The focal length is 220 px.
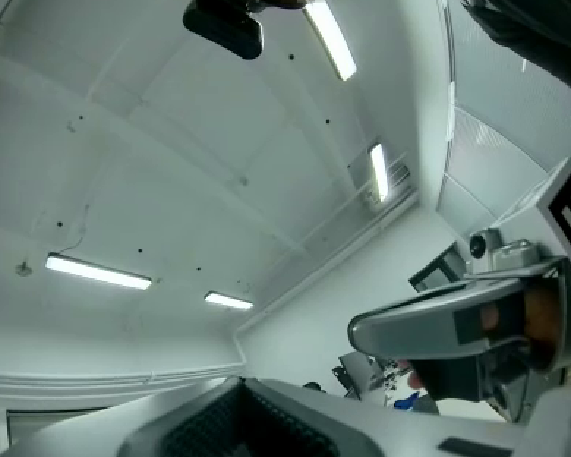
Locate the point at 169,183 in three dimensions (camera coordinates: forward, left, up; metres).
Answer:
(2.343, 1.302, 0.559)

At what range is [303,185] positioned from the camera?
367.9 cm

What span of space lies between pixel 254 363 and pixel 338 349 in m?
1.87

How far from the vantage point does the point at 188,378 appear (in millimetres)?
2868

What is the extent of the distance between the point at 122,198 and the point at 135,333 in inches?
87.11

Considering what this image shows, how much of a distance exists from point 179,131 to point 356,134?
2734mm

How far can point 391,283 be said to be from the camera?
399.1 cm

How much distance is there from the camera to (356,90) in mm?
3087

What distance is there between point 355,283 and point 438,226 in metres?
1.93

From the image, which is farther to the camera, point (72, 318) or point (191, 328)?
point (191, 328)

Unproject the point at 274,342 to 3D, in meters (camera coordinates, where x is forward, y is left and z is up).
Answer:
(4.289, 0.161, -2.371)

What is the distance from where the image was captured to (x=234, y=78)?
82.30 inches

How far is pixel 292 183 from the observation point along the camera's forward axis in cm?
351.5

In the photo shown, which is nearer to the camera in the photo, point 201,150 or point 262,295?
point 201,150

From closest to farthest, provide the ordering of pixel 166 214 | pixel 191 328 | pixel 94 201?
pixel 94 201, pixel 166 214, pixel 191 328

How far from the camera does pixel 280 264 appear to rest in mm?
4735

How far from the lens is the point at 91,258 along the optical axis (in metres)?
2.13

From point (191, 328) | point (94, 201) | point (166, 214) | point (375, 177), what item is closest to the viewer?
point (94, 201)

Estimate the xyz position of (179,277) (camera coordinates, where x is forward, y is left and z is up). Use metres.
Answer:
(3.254, 1.710, -0.767)

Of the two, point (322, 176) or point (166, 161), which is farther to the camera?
point (322, 176)

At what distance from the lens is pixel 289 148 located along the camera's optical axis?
10.040ft

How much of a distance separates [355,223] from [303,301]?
189.4 cm

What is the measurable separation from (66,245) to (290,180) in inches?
125.16
